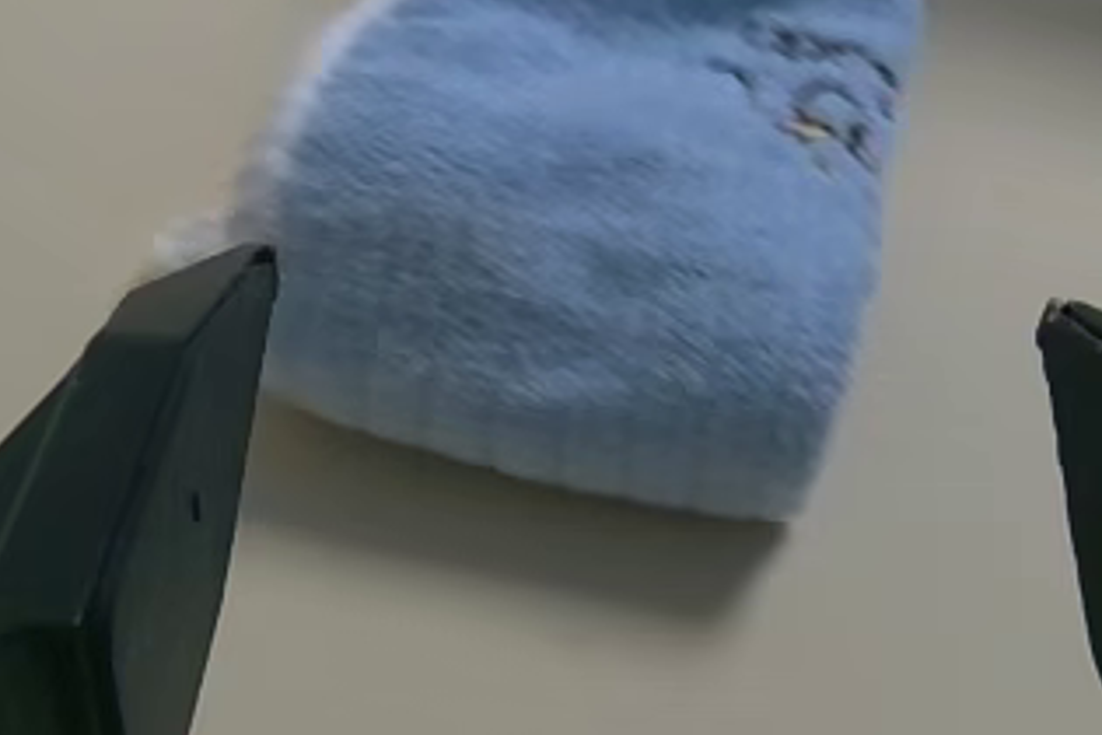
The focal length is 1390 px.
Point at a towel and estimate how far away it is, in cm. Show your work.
Pixel: (557, 187)
Edge pixels: (281, 106), (879, 218)
Span in pixels = √((879 - 281)² + (218 - 106)²) = 608 px
Physical span ≈ 12.4 cm
Distance = focal length · physical span / span in pixels = 1390 · 12.4 / 608 = 28.3 cm
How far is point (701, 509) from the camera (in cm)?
26.1
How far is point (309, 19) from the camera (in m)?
0.375
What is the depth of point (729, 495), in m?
0.258
